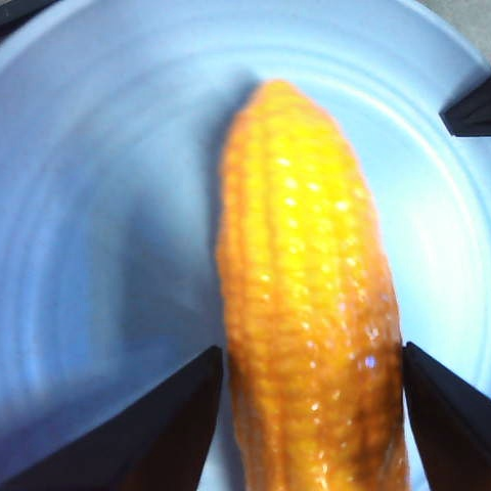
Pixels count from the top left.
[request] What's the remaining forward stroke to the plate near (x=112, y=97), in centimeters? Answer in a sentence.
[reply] In the gripper's forward direction, the gap from the tips to the plate near (x=112, y=97) measures 3.0 cm.
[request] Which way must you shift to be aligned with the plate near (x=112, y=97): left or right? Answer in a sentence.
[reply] In the photo, the plate near (x=112, y=97) is found to the left of the gripper.
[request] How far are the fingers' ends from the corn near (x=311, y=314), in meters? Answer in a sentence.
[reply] The corn near (x=311, y=314) sits 0.023 m from the gripper's fingertips.
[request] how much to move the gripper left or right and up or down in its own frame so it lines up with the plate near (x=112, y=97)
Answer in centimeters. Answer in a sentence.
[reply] In the end effector's frame, pointing the fingers straight at the plate near (x=112, y=97) calls for a shift of 5.7 cm left and 6.4 cm up.
